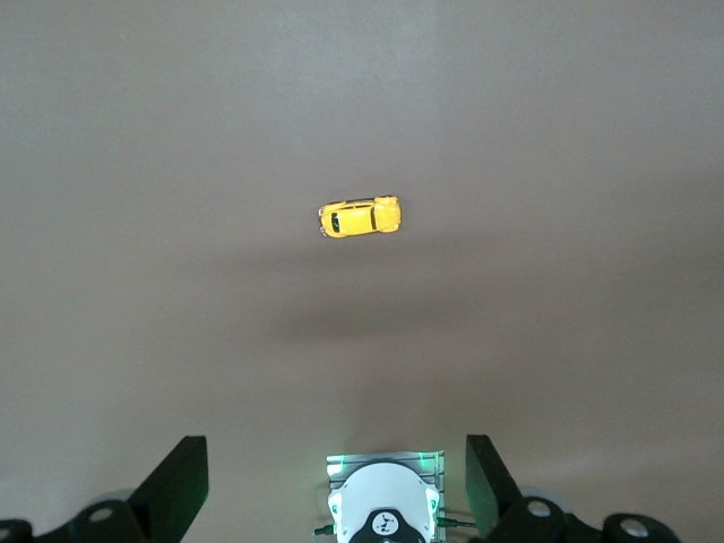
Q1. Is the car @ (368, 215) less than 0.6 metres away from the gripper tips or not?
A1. yes

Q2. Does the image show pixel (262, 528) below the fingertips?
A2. yes

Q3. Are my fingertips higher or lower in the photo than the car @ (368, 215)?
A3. lower

